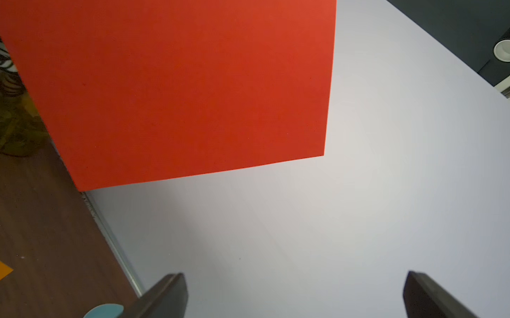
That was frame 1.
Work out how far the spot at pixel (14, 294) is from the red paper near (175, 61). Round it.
49 centimeters

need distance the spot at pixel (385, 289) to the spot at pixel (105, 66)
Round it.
57 centimeters

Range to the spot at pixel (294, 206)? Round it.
56 centimeters

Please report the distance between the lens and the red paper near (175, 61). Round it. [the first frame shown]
15 centimeters

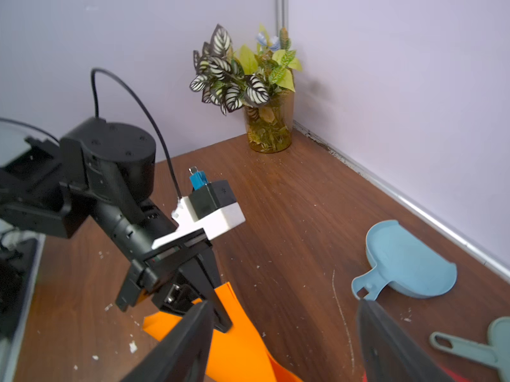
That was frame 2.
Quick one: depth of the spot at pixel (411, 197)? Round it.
46 centimeters

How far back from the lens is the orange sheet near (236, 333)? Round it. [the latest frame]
23 centimeters

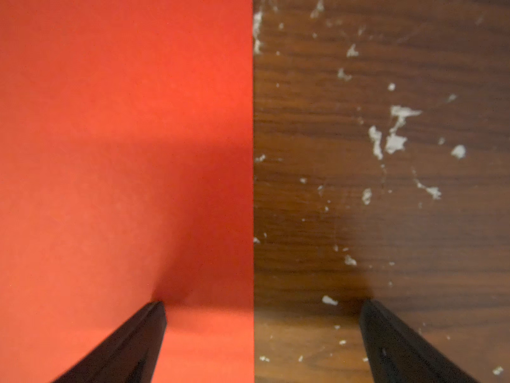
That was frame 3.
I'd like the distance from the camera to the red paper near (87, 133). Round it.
8 centimeters

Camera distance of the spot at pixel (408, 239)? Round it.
9 centimeters

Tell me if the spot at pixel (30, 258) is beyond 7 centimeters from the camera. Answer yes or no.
yes

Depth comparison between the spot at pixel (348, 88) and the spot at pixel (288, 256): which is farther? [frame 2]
the spot at pixel (348, 88)

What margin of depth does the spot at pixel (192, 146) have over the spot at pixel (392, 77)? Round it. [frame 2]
34 centimeters

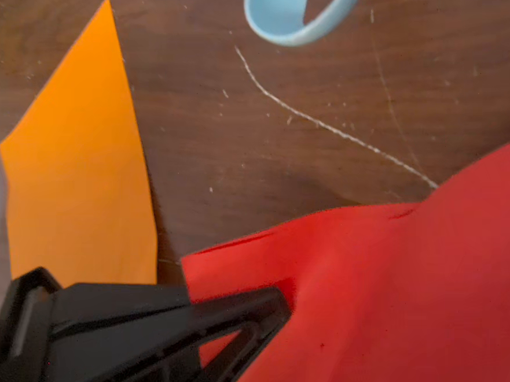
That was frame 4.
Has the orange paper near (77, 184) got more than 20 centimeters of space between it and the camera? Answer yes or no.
yes

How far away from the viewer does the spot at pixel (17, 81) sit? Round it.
35 centimeters

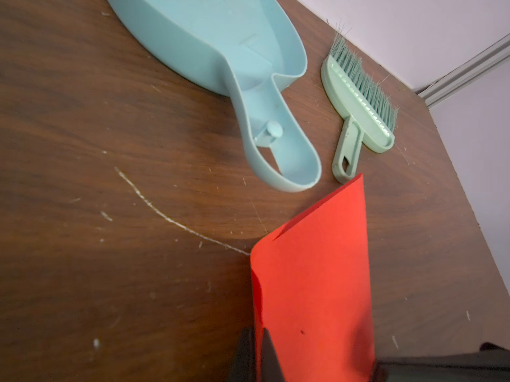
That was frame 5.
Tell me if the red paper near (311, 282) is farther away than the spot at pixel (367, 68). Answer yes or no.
no

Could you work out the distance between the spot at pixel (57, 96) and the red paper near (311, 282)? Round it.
15 centimeters

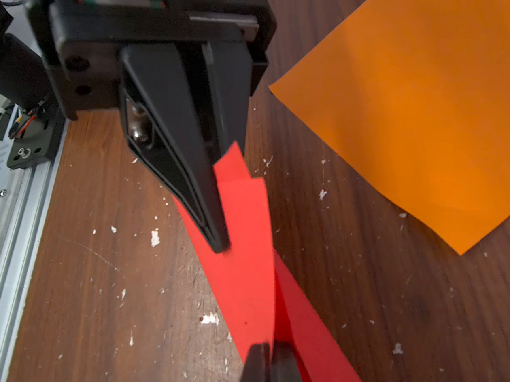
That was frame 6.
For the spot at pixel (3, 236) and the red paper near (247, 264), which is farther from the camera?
the spot at pixel (3, 236)

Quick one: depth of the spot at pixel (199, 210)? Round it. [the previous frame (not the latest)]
11 centimeters

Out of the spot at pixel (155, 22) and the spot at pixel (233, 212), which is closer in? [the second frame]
the spot at pixel (233, 212)

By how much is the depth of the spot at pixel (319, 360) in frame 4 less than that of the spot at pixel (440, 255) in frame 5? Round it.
12 centimeters

